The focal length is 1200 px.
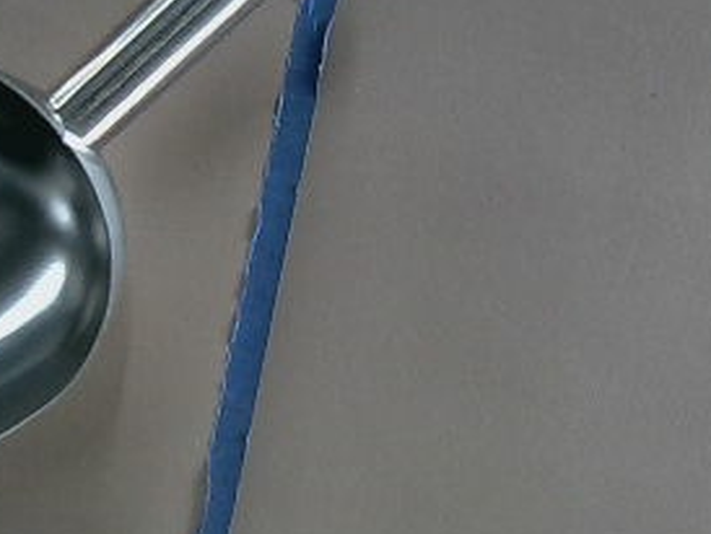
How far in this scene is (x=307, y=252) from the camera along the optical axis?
1.097 ft

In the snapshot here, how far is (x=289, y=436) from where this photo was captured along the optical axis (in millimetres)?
336

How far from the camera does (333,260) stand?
1.098 ft

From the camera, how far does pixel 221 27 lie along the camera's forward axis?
28.8cm

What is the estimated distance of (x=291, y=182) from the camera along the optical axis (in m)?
0.334

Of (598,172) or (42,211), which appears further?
(598,172)

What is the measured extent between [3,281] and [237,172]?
7.2 centimetres

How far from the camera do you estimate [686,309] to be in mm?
338

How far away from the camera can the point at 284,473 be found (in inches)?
13.24

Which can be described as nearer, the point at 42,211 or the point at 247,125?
the point at 42,211

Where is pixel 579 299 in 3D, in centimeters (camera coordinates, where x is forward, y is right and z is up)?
(33.7, 6.2, -0.9)

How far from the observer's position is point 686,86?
0.336 m

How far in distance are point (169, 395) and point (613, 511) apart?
13.0 centimetres

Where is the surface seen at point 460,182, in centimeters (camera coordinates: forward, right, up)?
(33.5, 2.9, 2.3)

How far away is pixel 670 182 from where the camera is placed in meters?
0.337

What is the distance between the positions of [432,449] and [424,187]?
74 millimetres

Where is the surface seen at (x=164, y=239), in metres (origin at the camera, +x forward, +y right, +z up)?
(0.333, -0.053, 0.008)

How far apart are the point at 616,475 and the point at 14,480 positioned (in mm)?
170

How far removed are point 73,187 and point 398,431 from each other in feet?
0.371

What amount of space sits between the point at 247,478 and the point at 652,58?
0.162 metres
